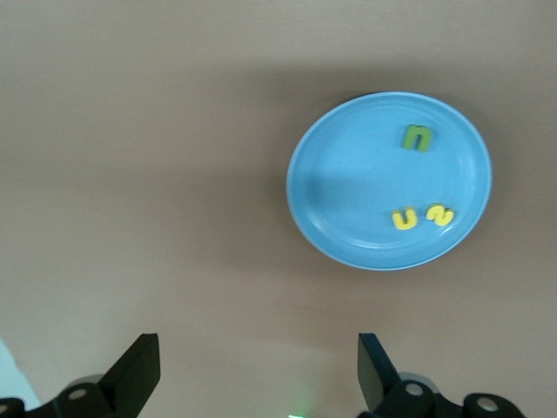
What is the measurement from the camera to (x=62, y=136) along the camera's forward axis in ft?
1.30

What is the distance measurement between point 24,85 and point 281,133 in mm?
294

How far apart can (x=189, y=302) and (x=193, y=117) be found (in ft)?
0.91

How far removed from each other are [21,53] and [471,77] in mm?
451

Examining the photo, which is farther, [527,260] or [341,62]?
[527,260]

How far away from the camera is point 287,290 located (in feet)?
1.48

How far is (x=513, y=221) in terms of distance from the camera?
1.149 feet

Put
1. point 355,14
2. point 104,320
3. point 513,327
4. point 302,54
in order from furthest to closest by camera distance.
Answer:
point 104,320 → point 513,327 → point 302,54 → point 355,14

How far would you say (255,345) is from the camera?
518mm

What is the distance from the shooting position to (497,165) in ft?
1.07

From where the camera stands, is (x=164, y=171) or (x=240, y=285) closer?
(x=164, y=171)

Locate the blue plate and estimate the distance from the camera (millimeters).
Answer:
(348, 200), 365 millimeters

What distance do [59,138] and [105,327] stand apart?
327 millimetres

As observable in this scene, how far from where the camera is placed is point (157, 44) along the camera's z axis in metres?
0.33

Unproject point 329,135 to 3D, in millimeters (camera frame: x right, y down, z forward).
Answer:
(47, -76, 332)

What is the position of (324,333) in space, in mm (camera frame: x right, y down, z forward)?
(61, 171, 478)

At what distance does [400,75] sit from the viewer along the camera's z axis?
0.30 metres

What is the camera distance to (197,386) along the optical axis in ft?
1.98
